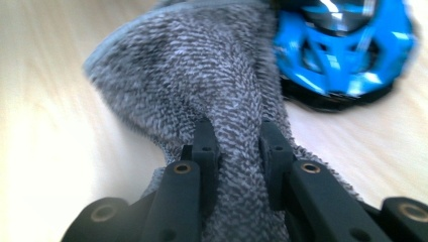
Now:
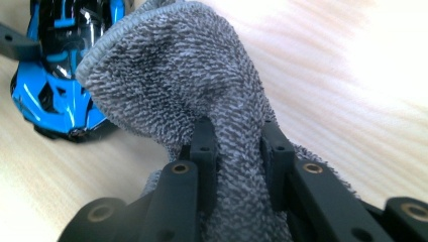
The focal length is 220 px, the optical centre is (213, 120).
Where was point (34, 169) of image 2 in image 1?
hidden
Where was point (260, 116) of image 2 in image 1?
moved
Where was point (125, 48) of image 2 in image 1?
moved
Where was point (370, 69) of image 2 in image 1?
out of view
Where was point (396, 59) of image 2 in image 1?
out of view
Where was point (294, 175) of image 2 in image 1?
on the gripper
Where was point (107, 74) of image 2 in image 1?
moved
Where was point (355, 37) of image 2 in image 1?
out of view
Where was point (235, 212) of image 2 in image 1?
moved
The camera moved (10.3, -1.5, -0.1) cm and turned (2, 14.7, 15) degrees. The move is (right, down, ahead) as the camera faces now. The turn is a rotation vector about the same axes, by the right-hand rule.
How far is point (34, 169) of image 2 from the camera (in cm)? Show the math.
Match in image 1: hidden, so can't triangulate
Depth by eye ≈ 12.5 cm
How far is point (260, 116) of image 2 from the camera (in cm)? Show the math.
Match in image 1: it moved, so can't triangulate
Depth by eye ≈ 8.8 cm
